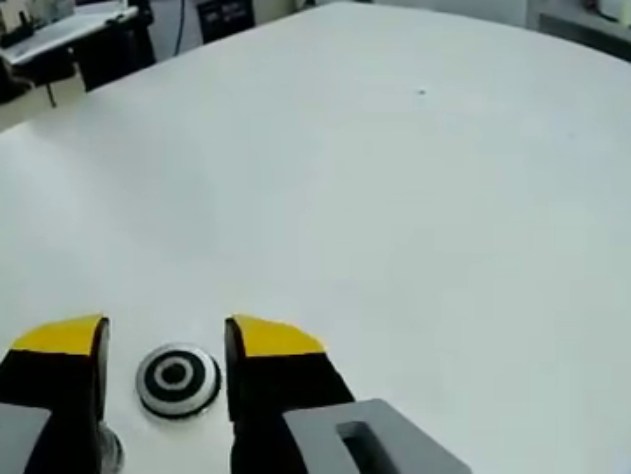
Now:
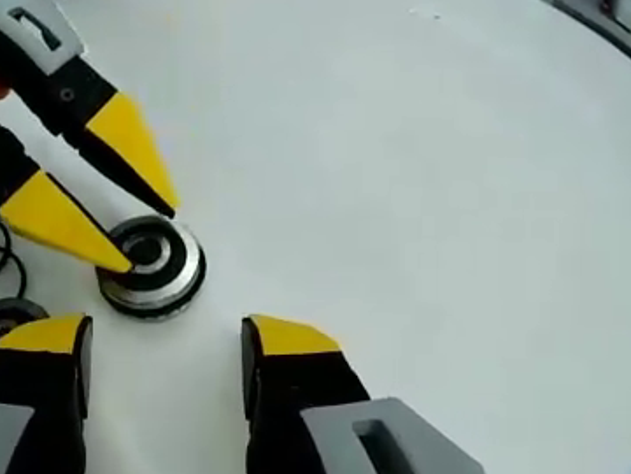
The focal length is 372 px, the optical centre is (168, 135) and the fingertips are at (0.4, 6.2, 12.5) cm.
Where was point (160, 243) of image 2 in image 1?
[184, 366]
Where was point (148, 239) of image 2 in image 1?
[175, 364]
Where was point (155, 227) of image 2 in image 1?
[180, 354]
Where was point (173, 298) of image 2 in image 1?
[197, 404]
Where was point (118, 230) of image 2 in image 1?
[151, 357]
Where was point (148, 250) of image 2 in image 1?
[175, 373]
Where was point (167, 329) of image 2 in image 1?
[192, 426]
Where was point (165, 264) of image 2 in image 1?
[190, 382]
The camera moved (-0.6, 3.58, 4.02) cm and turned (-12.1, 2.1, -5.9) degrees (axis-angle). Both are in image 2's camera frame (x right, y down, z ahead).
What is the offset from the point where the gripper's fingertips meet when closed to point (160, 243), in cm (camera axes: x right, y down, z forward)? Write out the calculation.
In image 1: (184, 366)
Lens distortion: too large to triangulate
Depth ≈ 13.9 cm
Right of the camera = (x − centre x) × depth ÷ focal length = (160 − 168) × 13.9 ÷ 372 = -0.3 cm
Down from the camera = (y − centre y) × depth ÷ focal length = (243 − 135) × 13.9 ÷ 372 = 4.0 cm
From the fingertips = (right, down, depth) − fingertips = (-0.3, 4.0, 13.9) − (0.4, 6.2, 12.5) = (-0.7, -2.2, 1.4) cm
Between the fingers? no
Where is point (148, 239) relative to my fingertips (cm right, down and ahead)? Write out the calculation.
In image 1: (175, 364)
Lens distortion: too large to triangulate
Depth ≈ 14.1 cm
Right of the camera = (x − centre x) × depth ÷ focal length = (148 − 168) × 14.1 ÷ 372 = -0.8 cm
Down from the camera = (y − centre y) × depth ÷ focal length = (239 − 135) × 14.1 ÷ 372 = 3.9 cm
From the fingertips = (right, down, depth) − fingertips = (-0.8, 3.9, 14.1) − (0.4, 6.2, 12.5) = (-1.2, -2.3, 1.6) cm
Between the fingers? no
